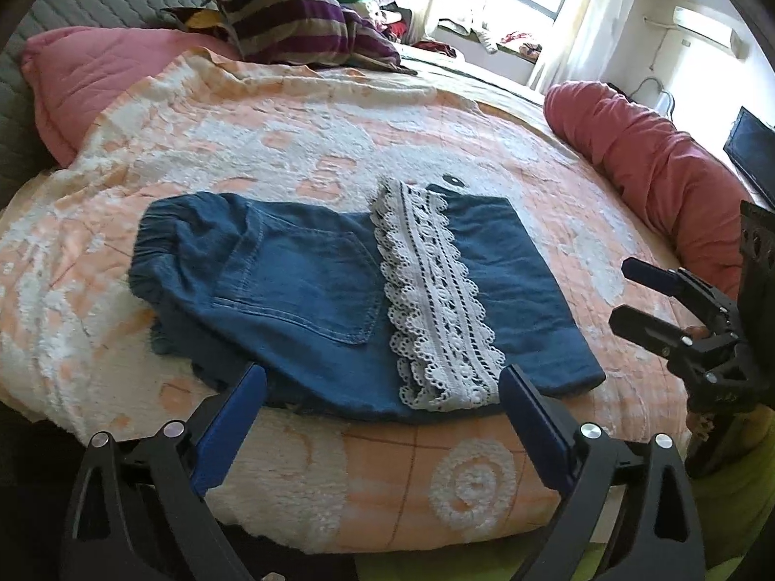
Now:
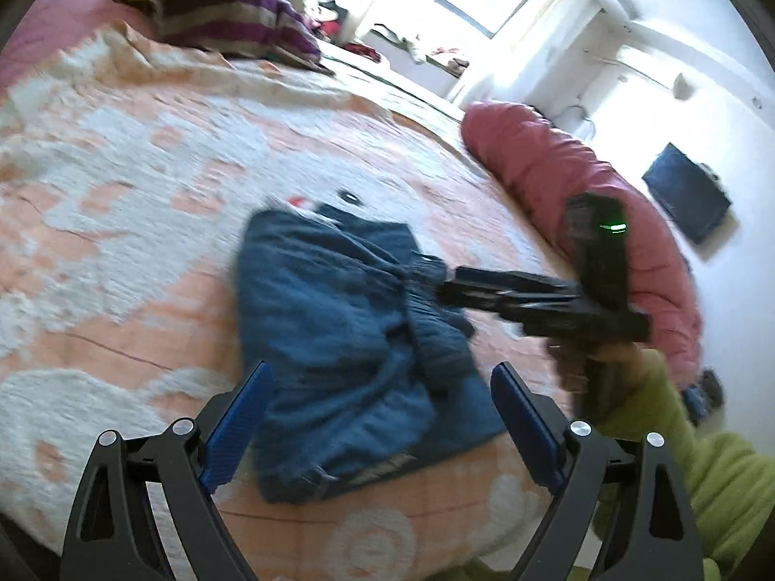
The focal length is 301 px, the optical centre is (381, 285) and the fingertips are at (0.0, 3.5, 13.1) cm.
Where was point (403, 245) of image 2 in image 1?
[505, 216]
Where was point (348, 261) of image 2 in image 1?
[458, 230]
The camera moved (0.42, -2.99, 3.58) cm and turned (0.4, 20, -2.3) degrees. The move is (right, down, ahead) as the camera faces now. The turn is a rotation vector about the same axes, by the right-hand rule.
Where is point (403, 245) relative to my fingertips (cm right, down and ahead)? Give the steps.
Same point in image 1: (505, 216)
Lens distortion: too large to triangulate
Depth by eye ≈ 29.3 cm
Right of the camera = (x − centre x) × depth ÷ focal length = (403 − 381) × 29.3 ÷ 301 = 2.1 cm
Down from the camera = (y − centre y) × depth ÷ focal length = (245 − 285) × 29.3 ÷ 301 = -3.9 cm
From the fingertips = (right, down, depth) − fingertips = (2.1, -3.9, 29.3) − (0.0, 3.5, 13.1) = (2.1, -7.4, 16.2) cm
Between the fingers? no
